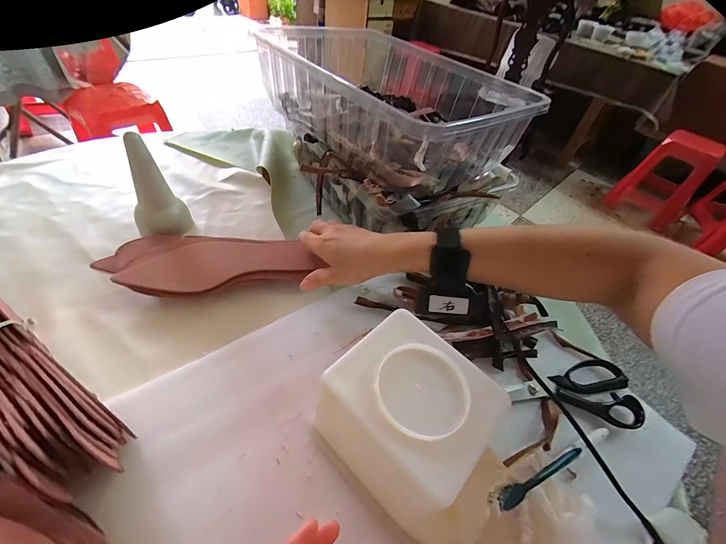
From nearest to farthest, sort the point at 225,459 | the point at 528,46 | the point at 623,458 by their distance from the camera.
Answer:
the point at 225,459, the point at 623,458, the point at 528,46

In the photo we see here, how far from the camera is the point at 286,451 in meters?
0.286

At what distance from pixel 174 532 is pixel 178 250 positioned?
0.961 feet

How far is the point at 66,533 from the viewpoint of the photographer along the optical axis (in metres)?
0.208

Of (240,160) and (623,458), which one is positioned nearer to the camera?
(623,458)

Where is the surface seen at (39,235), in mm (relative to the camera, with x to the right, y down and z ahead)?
(-428, -48, 420)

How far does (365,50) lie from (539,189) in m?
1.906

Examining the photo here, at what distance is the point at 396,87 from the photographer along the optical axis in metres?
0.598

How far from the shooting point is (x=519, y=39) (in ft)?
5.849

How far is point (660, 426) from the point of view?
13.67 inches

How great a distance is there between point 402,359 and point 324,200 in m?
0.376

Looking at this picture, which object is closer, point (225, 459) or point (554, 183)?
point (225, 459)

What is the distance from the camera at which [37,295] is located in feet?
1.176

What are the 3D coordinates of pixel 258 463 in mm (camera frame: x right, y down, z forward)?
(-91, 167, 276)

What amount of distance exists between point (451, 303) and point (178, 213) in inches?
15.44

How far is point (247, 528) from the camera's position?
0.808 feet

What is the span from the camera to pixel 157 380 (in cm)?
30.4

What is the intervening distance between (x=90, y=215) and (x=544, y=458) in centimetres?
64.7

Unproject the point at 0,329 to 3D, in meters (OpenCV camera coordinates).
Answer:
(-0.292, 0.047, 0.255)

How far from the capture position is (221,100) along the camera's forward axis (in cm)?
212.6

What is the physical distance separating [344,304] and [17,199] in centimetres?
49.9

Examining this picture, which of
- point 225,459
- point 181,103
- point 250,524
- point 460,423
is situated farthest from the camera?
point 181,103

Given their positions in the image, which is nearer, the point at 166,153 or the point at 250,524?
the point at 250,524
